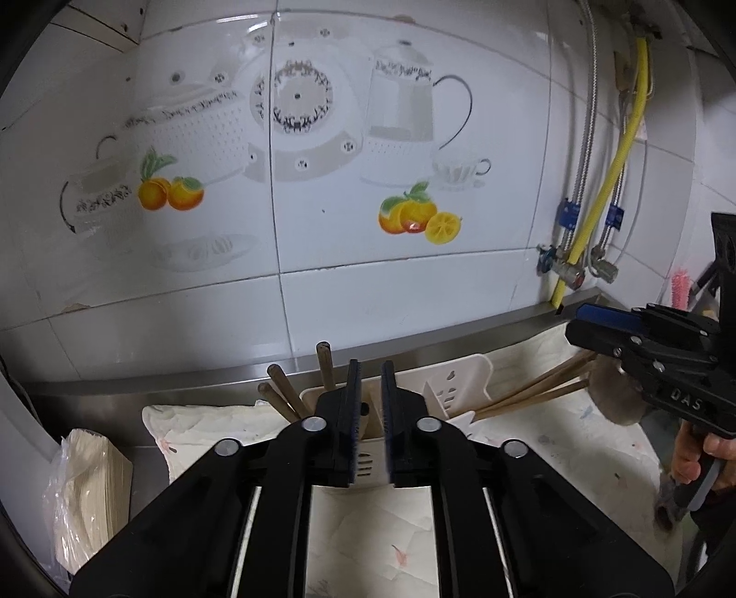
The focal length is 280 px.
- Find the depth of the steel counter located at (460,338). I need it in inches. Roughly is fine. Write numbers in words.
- fifteen inches
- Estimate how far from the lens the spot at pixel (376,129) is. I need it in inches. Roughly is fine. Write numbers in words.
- nine inches
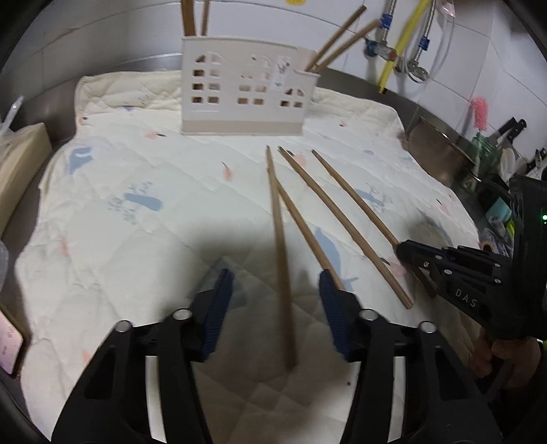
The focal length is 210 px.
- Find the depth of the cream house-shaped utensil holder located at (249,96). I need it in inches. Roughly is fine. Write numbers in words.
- ten inches
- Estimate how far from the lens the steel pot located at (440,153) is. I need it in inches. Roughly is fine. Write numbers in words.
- thirteen inches
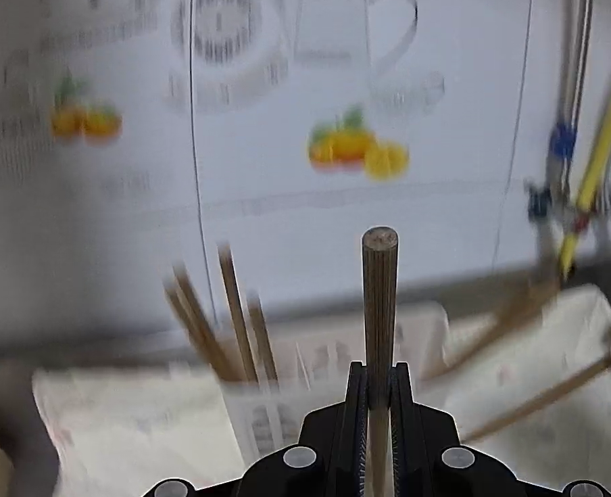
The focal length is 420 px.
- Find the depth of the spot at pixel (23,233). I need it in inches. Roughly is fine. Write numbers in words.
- thirteen inches
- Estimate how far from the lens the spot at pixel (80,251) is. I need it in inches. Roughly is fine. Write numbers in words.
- fourteen inches
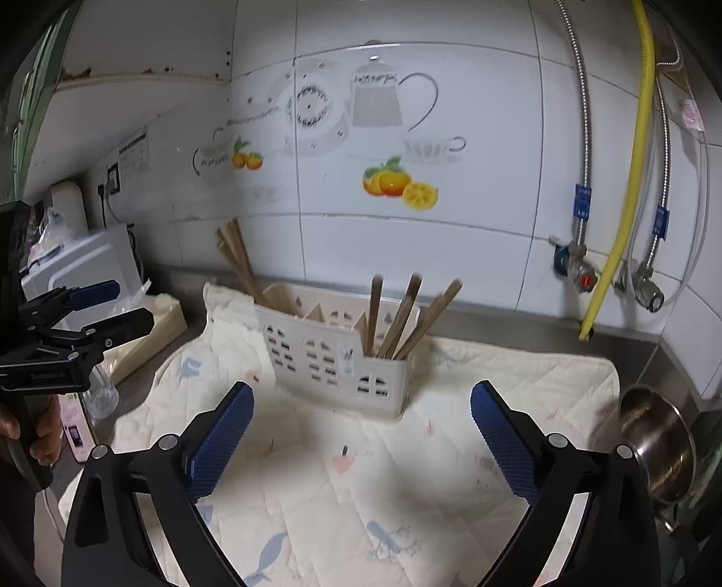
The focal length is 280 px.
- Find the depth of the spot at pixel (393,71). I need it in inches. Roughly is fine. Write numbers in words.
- ten inches
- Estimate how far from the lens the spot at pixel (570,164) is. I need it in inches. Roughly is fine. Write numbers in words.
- nine inches
